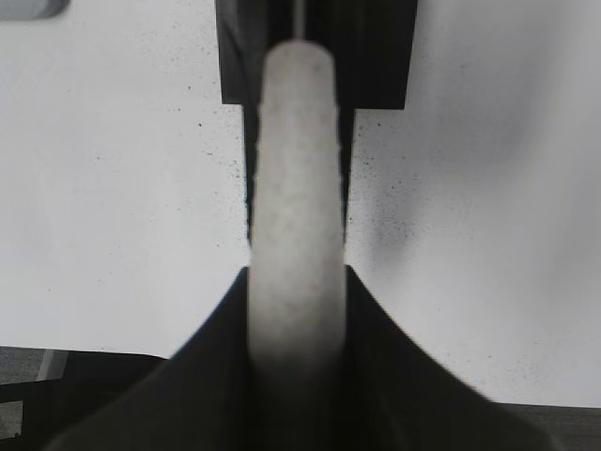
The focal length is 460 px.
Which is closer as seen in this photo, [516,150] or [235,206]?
[516,150]

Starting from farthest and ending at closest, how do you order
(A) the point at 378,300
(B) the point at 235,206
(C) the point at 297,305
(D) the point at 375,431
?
(A) the point at 378,300 → (B) the point at 235,206 → (C) the point at 297,305 → (D) the point at 375,431

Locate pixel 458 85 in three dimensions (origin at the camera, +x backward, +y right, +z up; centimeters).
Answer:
(-19.6, 6.6, 5.2)

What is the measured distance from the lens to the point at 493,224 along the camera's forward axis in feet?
0.75

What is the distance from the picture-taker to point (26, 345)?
0.939 feet

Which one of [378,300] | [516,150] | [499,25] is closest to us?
[499,25]

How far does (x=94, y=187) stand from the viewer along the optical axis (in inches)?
9.00

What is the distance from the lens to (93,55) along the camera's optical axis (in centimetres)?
19.7

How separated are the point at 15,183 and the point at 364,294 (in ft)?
0.67

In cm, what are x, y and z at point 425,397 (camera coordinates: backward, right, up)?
(-6.6, 1.8, -2.7)

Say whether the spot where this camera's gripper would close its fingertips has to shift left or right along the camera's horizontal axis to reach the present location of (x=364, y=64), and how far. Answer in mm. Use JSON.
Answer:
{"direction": "right", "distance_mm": 27}

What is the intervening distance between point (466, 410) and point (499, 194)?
0.18 metres

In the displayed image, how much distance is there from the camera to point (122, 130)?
0.21 m

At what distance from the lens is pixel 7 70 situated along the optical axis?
20.2cm

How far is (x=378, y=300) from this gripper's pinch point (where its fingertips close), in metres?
0.14

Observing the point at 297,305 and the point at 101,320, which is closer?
the point at 297,305

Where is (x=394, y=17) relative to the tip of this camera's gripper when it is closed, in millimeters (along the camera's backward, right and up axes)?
(-58, 37, 99)

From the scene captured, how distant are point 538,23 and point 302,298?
0.527 feet

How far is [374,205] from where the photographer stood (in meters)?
0.23

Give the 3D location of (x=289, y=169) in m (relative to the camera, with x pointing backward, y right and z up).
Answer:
(-0.091, -0.003, 0.008)

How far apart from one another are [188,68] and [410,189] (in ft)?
0.38

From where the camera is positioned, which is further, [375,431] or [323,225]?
[323,225]

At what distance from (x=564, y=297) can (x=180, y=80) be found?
0.736ft

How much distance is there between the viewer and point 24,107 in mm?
210

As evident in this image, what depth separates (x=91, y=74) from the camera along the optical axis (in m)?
0.20

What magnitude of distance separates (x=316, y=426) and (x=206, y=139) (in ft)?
0.51

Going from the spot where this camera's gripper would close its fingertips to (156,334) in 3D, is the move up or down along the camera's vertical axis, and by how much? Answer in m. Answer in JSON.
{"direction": "down", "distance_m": 0.050}
